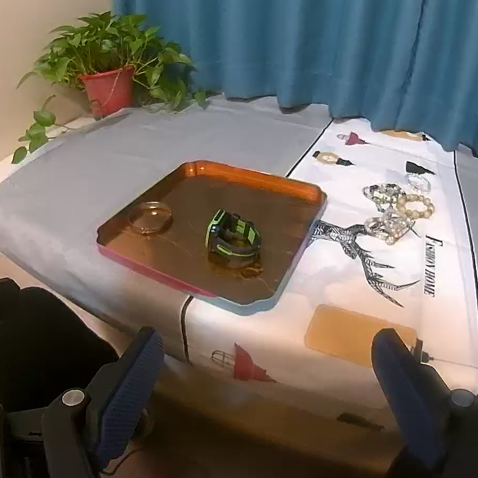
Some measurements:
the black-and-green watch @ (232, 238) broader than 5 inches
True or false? false
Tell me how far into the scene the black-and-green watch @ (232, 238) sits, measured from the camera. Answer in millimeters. about 393 millimeters
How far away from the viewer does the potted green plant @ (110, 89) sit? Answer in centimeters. about 69.3 centimeters
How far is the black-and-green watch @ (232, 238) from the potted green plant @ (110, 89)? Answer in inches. about 23.7 inches
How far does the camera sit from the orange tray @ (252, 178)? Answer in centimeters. about 52.3 centimeters
